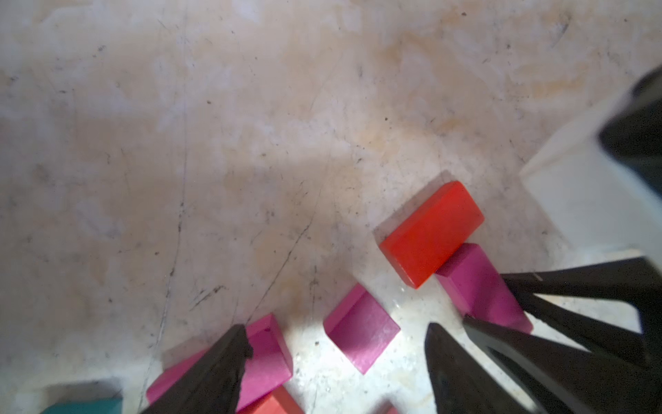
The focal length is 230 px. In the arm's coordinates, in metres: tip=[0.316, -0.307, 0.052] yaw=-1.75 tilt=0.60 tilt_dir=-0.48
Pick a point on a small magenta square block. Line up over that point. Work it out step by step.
Small magenta square block: pixel (361, 336)
Spot straight below the gripper: (319, 305)
Offset right in the image ≈ 0.020 m
Offset up in the image ≈ -0.012 m
Image right, in the arm's axes = (cos(yaw), sin(yaw)) = (cos(-1.75), sin(-1.75)) = (-0.178, -0.984)
Image up, in the arm's axes = (-sin(yaw), cos(yaw)) = (0.984, -0.178)
Move = offset right × image right + offset up × image up = 0.020 × (-0.178, -0.984) + (-0.012) × (0.984, -0.178) = (-0.015, -0.018) m
Target = tip + move = (0.316, -0.307) + (-0.015, -0.018) = (0.301, -0.325) m
Length of the move = √((-0.015)² + (-0.018)²) = 0.023 m
Lined up already (within 0.02 m)? 0.023 ≥ 0.02, so no
